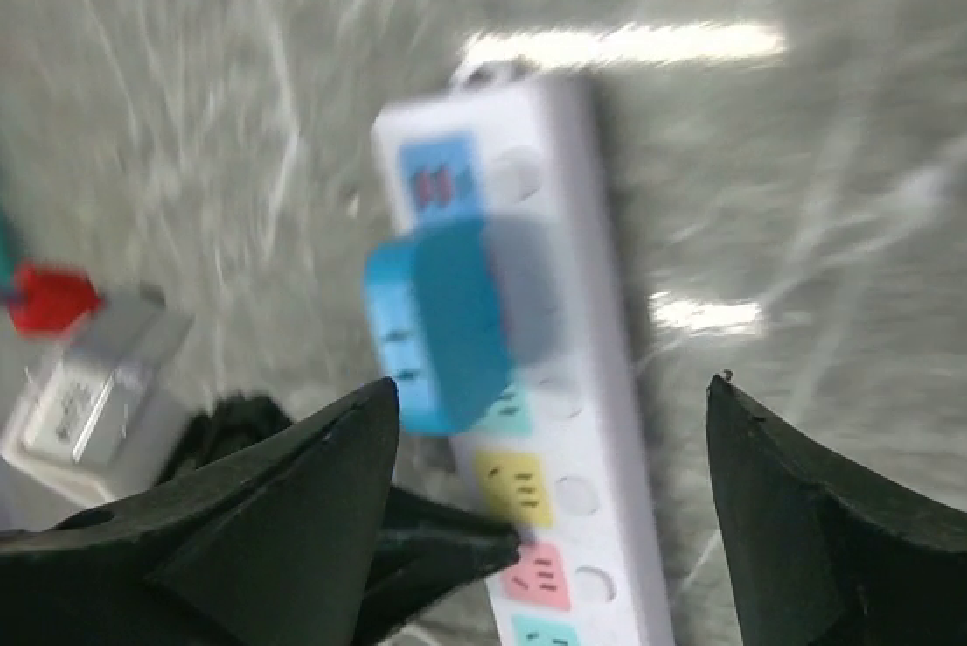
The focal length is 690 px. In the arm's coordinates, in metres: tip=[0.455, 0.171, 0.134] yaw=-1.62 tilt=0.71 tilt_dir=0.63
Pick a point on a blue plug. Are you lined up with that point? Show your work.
Blue plug: pixel (432, 305)
Where the gripper would land if lowered straight down: (716, 264)
Offset right in the image: about -0.076 m
Offset up in the image: about -0.008 m
Image right, in the arm's axes = (cos(yaw), sin(yaw)) = (cos(-1.62), sin(-1.62)) = (-0.049, -0.999)
Image up, in the arm's axes = (-sin(yaw), cos(yaw)) = (0.999, -0.049)
Move = offset right * image right + offset up * image up = -0.076 * (-0.049, -0.999) + (-0.008) * (0.999, -0.049) = (-0.004, 0.076) m
Target = tip + move = (0.455, 0.171) + (-0.004, 0.076) = (0.451, 0.247) m
Length of the move = sqrt((-0.004)^2 + 0.076^2) = 0.076 m
Lined up (within 0.02 m)? 0.076 >= 0.02, so no
